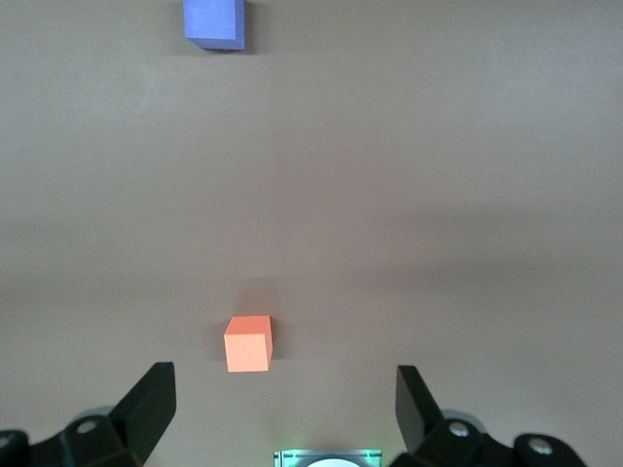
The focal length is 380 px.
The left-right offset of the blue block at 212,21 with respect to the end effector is 0.105 meters left.
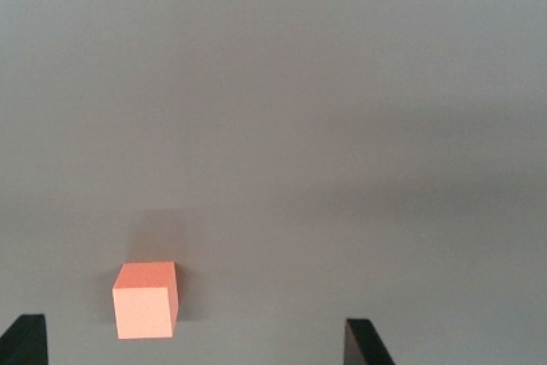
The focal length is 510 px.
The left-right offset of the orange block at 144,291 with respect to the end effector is 0.082 meters left.
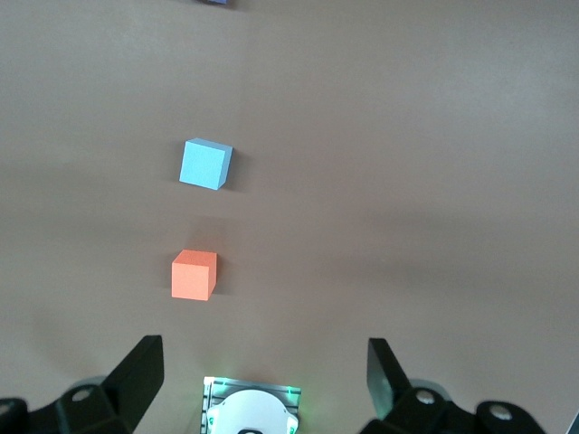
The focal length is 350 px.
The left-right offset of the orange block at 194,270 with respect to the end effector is 0.144 meters left.
